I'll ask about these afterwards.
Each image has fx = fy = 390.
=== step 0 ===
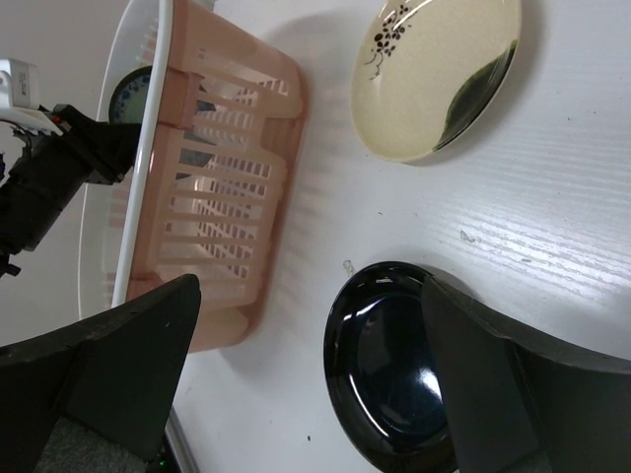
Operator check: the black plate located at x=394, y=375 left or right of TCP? right
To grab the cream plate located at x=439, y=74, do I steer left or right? right
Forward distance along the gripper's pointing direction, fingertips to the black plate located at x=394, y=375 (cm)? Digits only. 2.3
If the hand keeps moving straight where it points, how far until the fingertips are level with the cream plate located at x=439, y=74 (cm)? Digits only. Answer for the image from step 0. 19.8
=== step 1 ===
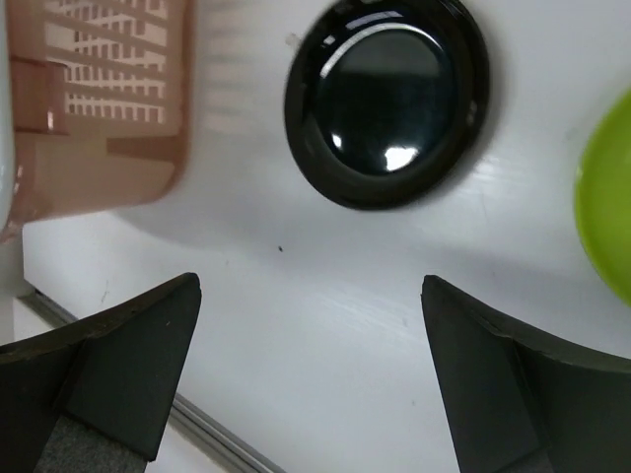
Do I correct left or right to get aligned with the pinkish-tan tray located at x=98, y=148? left
